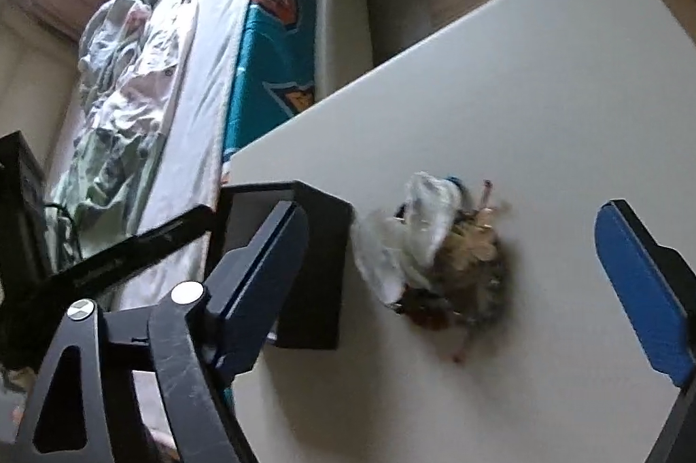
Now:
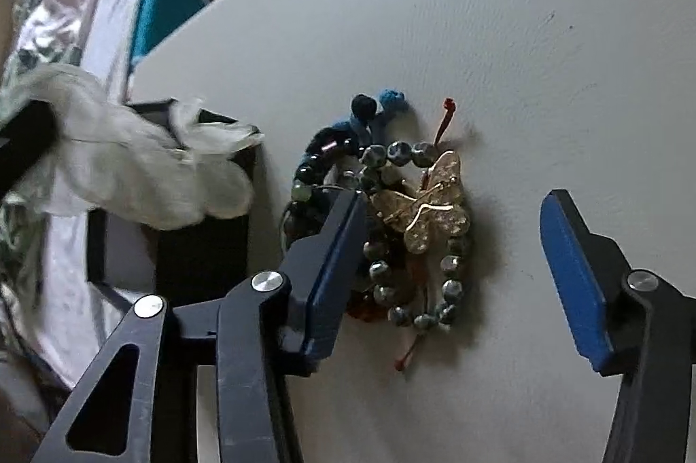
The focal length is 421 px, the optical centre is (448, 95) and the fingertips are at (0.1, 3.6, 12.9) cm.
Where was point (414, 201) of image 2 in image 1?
[467, 246]
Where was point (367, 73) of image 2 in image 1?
[431, 164]
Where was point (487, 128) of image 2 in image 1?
[514, 199]
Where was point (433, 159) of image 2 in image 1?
[477, 220]
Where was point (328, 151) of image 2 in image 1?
[410, 216]
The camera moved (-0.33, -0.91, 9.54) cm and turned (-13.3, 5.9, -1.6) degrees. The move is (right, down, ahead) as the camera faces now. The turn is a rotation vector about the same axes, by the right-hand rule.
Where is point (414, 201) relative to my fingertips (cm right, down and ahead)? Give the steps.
Match in image 1: (467, 246)
Lens distortion: too large to triangulate
Estimated depth ≈ 15.6 cm
Right of the camera = (x − centre x) × depth / focal length = (414 − 448) × 15.6 / 421 = -1.3 cm
Down from the camera = (y − centre y) × depth / focal length = (201 − 95) × 15.6 / 421 = 3.9 cm
Offset = (right, down, depth) − fingertips = (-1.3, 3.9, 15.6) − (0.1, 3.6, 12.9) = (-1.4, 0.3, 2.7) cm
Between the fingers? no
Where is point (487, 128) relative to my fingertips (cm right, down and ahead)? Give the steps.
Match in image 1: (514, 199)
Lens distortion: too large to triangulate
Estimated depth ≈ 16.1 cm
Right of the camera = (x − centre x) × depth / focal length = (487 − 448) × 16.1 / 421 = 1.5 cm
Down from the camera = (y − centre y) × depth / focal length = (128 − 95) × 16.1 / 421 = 1.3 cm
Offset = (right, down, depth) − fingertips = (1.5, 1.3, 16.1) − (0.1, 3.6, 12.9) = (1.4, -2.3, 3.2) cm
Between the fingers? no
